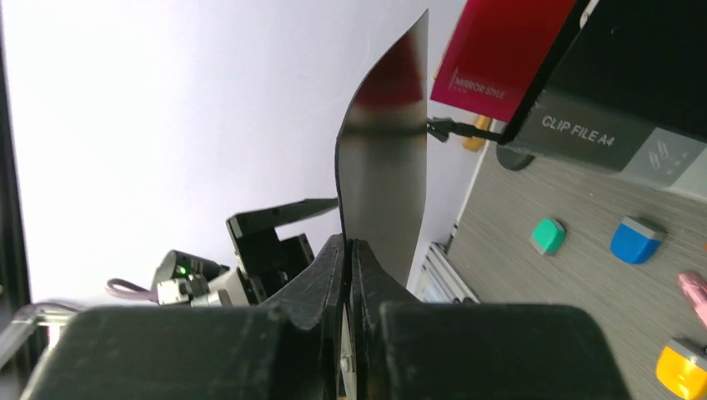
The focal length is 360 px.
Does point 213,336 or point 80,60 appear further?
point 80,60

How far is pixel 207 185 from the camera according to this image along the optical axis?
0.78 meters

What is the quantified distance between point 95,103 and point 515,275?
2.775 feet

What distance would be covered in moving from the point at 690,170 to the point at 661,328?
0.27 metres

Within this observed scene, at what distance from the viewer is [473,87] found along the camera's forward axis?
1.201ft

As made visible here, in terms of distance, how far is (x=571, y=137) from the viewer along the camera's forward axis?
0.770 ft

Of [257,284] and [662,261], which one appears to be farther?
[662,261]

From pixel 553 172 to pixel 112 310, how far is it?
67.7 centimetres

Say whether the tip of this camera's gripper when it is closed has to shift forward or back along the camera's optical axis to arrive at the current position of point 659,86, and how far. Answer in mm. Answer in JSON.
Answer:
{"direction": "forward", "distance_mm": 64}

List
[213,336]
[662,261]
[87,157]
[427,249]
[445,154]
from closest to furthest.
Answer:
[213,336] < [662,261] < [87,157] < [445,154] < [427,249]

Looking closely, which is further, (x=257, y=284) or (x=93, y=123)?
(x=93, y=123)

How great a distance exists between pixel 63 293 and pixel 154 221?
28.3cm

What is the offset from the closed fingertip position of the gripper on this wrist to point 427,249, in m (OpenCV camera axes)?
(0.198, 0.114, 0.828)

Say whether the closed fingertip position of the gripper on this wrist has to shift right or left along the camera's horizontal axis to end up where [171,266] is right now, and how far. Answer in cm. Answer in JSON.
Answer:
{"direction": "left", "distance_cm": 18.4}

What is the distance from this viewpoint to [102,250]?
793mm

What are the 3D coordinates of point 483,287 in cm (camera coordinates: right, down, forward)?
(26.4, 17.8, 73.9)

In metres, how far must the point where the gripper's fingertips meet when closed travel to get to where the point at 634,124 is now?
0.21

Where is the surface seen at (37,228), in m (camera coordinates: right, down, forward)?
(-0.664, 0.058, 0.746)

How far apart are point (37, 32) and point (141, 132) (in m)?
0.21

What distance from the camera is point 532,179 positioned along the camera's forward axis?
65.1 cm

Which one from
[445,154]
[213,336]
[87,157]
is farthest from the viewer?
[445,154]

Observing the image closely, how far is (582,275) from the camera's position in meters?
0.53

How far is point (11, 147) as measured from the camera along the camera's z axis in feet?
2.31

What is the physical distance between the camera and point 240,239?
13.43 inches

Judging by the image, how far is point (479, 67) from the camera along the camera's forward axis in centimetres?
35.5

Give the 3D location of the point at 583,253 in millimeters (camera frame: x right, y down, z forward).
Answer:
(337, 78, 529)

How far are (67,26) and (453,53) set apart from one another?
2.188 feet
